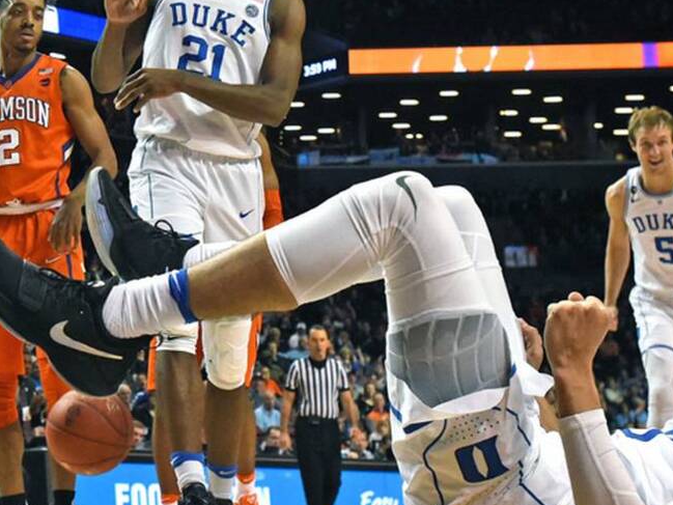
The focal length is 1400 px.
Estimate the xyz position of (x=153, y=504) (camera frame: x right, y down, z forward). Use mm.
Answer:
(-1453, 2011, 11289)

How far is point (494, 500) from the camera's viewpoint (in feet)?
9.77

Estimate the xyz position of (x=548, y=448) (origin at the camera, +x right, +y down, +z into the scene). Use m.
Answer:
(0.47, 0.44, 3.10)

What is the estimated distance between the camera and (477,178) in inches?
1317

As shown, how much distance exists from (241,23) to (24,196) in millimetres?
1186

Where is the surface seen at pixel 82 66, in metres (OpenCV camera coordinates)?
(-5.71, -4.18, 31.92)

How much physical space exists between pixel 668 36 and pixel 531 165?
4.54 meters

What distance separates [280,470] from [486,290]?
32.5 feet

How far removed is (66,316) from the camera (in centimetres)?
317

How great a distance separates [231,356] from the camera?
519 centimetres

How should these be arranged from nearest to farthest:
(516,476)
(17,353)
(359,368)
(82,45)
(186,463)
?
(516,476), (186,463), (17,353), (359,368), (82,45)

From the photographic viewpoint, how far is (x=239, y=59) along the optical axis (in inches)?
210

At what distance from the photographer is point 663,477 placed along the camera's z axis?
2955mm

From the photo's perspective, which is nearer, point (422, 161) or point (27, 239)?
point (27, 239)

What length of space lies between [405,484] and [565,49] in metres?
29.3

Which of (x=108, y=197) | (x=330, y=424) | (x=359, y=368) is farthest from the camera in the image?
(x=359, y=368)

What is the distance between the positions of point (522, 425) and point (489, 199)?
2974cm

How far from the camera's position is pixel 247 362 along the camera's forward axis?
537 cm

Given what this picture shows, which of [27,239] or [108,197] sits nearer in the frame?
[108,197]

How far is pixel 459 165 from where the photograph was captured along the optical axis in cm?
3272

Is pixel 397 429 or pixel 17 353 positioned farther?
pixel 17 353

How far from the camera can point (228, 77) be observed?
5310 millimetres

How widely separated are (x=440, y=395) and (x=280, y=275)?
42cm
